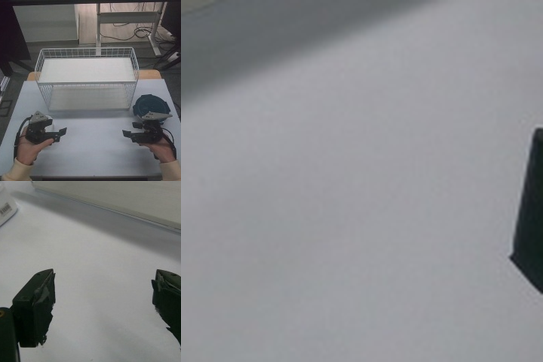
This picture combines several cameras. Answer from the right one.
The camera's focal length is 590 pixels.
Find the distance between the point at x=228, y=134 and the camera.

24.5 cm

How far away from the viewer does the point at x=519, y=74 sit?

31.9 cm

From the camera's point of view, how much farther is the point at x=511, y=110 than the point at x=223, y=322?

10.0 cm

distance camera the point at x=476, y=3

33.9 cm

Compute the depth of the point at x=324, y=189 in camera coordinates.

24.6 cm

